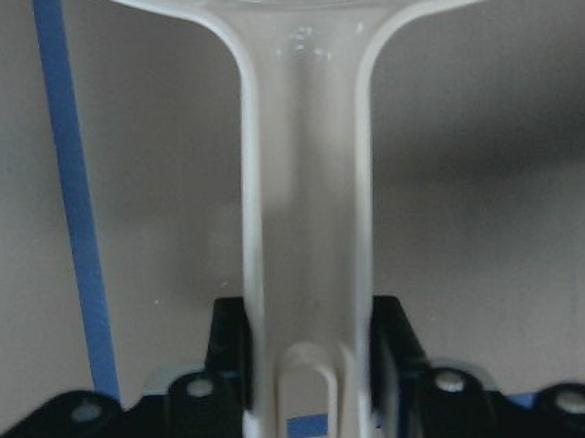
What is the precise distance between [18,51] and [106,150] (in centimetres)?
4.7

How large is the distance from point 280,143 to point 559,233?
0.145m

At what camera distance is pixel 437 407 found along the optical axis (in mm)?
107

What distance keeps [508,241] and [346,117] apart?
12.2 cm

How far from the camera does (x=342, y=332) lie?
0.522ft

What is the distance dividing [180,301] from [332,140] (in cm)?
11.3

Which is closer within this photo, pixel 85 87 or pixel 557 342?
pixel 85 87

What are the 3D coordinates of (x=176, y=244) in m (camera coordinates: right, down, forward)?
(-0.044, 0.010, 0.241)

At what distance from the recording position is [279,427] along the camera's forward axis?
0.525ft

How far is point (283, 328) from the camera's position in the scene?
159 millimetres

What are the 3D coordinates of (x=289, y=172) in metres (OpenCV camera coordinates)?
(-0.001, -0.012, 0.162)

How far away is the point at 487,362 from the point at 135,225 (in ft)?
0.497

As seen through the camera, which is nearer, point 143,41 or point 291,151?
point 291,151

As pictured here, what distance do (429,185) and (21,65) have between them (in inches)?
6.16

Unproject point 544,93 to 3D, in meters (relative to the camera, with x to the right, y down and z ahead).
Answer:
(0.094, -0.047, 0.240)

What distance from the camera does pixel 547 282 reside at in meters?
0.260

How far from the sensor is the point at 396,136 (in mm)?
239

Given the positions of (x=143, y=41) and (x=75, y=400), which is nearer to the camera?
(x=75, y=400)

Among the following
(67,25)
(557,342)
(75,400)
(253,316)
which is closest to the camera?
(75,400)

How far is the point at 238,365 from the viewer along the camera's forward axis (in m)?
0.122

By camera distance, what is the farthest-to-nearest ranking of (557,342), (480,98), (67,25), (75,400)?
(557,342) > (480,98) > (67,25) > (75,400)

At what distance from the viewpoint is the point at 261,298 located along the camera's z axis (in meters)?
0.156

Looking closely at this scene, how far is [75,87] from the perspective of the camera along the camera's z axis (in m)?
0.223
